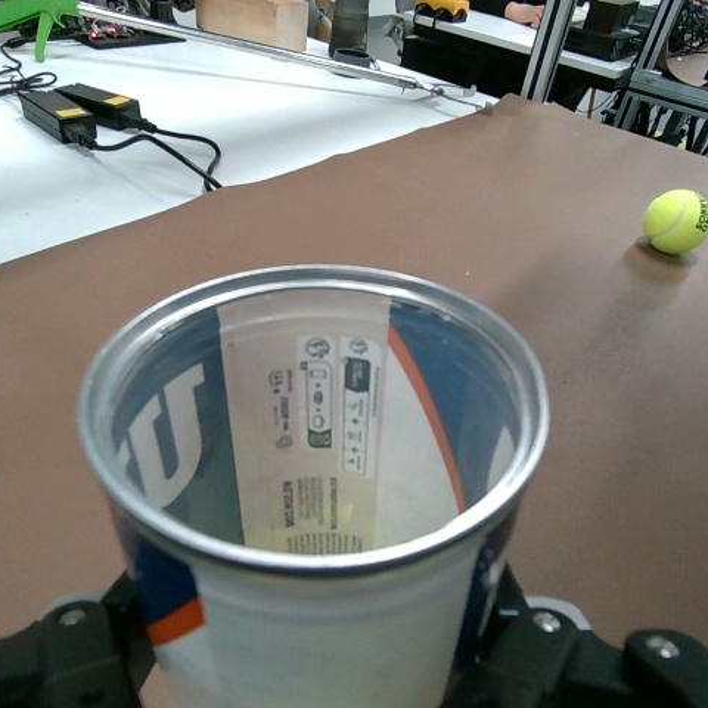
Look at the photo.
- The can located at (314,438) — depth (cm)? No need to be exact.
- 17 centimeters.
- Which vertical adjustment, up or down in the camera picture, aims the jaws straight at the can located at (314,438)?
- Up.
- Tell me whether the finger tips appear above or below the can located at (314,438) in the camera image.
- Below.
